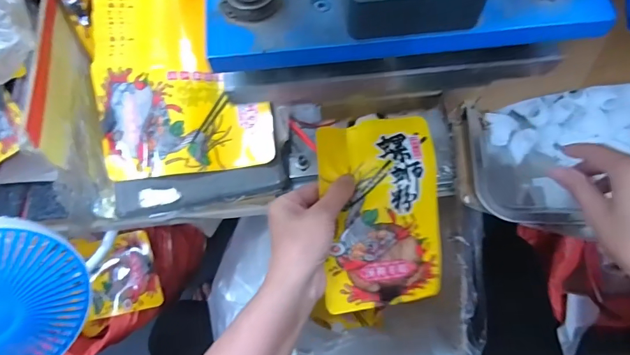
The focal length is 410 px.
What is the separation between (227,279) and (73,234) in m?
0.189

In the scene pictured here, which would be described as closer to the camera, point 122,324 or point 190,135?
point 190,135

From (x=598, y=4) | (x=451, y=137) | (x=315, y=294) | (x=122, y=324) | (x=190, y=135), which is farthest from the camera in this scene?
(x=122, y=324)

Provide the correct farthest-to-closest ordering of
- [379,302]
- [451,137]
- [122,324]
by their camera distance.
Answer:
[122,324] > [451,137] > [379,302]

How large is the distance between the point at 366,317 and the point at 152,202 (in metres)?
0.454

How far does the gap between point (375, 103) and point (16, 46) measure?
0.339m

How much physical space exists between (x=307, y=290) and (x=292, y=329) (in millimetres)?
31

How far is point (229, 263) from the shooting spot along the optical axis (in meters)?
0.544

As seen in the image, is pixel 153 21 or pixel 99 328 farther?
pixel 99 328

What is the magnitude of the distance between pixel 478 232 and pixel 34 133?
0.525 metres

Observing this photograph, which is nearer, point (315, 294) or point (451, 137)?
point (315, 294)

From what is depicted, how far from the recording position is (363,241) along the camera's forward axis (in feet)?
1.192

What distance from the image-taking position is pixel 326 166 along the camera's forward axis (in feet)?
1.268

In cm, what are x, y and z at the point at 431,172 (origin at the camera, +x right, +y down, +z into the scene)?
(11.0, -0.5, 38.4)

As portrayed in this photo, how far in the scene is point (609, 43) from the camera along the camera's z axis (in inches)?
13.43

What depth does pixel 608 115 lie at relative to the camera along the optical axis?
1.388ft

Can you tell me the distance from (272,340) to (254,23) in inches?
8.71

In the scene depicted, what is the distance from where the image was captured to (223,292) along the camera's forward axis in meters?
0.524

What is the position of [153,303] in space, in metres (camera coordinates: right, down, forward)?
(-0.240, 0.187, 0.605)

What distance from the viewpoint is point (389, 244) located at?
0.371m

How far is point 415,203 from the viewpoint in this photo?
1.251ft

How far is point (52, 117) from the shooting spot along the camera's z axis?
15.69 inches

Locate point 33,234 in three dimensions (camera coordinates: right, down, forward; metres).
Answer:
(-0.252, 0.051, 0.364)
